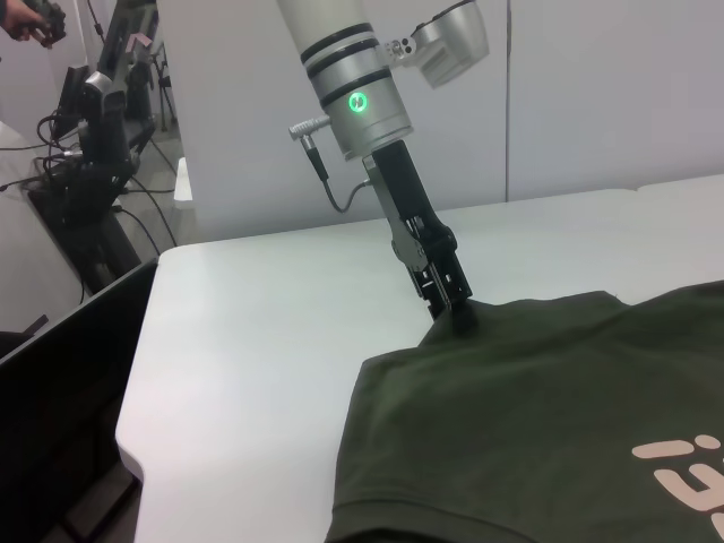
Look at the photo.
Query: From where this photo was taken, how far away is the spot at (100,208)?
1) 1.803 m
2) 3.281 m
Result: 1)
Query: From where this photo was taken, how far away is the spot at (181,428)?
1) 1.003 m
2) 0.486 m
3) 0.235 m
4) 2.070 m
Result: 2)
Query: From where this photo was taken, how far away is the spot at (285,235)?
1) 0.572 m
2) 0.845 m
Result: 2)
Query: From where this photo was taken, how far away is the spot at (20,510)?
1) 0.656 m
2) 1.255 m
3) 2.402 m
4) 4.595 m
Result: 1)
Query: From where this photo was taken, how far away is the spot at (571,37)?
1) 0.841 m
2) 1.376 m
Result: 1)
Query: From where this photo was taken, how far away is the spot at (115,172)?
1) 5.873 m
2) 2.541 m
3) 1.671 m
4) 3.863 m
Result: 3)
